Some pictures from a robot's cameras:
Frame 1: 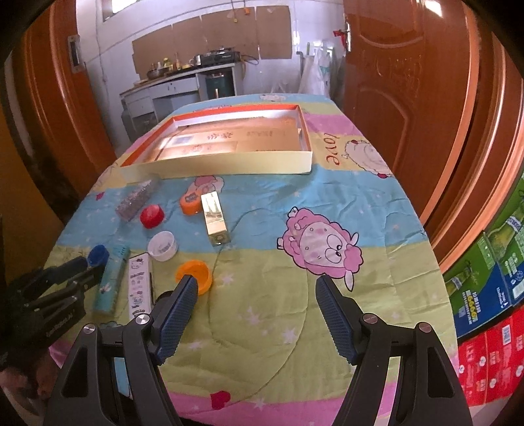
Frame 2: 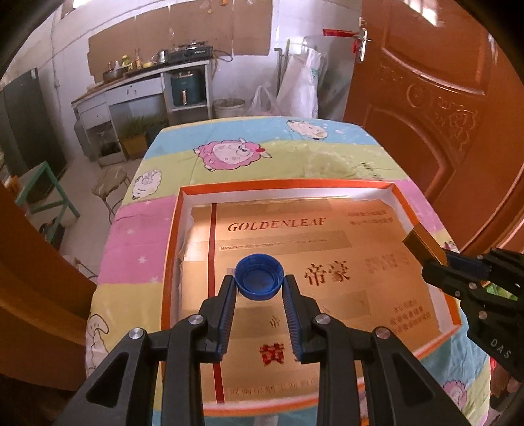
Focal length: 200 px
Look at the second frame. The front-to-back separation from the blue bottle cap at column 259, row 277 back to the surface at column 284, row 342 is 2.7 cm.
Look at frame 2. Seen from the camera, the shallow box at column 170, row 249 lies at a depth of 17.6 cm.
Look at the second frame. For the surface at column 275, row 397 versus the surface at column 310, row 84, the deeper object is the surface at column 310, row 84.
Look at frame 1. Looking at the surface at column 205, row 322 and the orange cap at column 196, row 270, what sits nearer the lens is the surface at column 205, row 322.
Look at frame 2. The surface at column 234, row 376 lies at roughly 13.4 cm from the camera.
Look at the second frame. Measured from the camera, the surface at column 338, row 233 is 22.4 cm away.
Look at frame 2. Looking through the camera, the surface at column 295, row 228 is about 22.7 cm away.
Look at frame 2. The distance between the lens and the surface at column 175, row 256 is 18.4 cm.
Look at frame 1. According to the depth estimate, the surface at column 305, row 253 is 17.5 cm from the camera.
